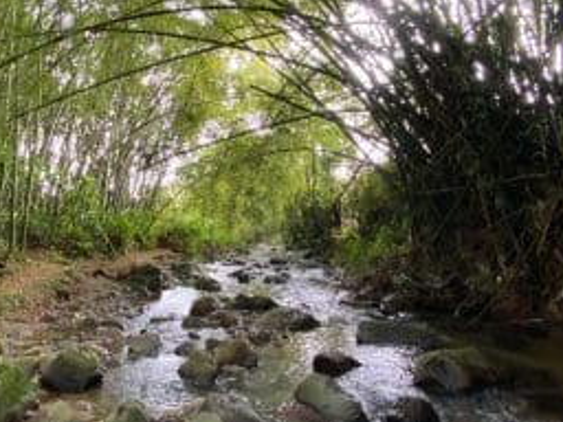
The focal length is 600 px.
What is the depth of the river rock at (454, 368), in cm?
271.7
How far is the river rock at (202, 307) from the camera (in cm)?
450.0
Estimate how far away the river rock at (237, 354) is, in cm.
308.5
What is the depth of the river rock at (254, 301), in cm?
477.3
